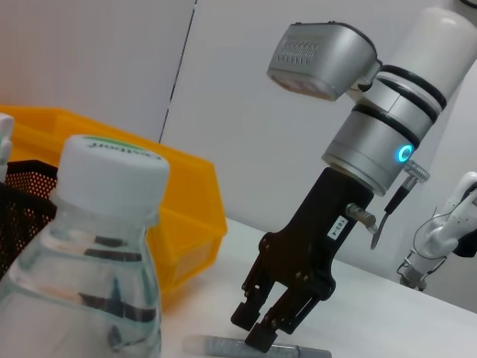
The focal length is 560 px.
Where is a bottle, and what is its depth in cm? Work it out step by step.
Pixel: (64, 352)
Edge pixels: (4, 277), (159, 308)
Span in the image = √((159 − 4)² + (308 − 277)²) = 158 px
Physical span ≈ 4.6 cm
Distance from the camera = focal length × physical span / span in the image = 560 × 4.6 / 158 = 16.3 cm
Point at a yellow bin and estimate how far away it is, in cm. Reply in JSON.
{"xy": [193, 192], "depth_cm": 54.1}
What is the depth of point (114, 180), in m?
0.149
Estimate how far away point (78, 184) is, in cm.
15.1
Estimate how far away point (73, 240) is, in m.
0.157
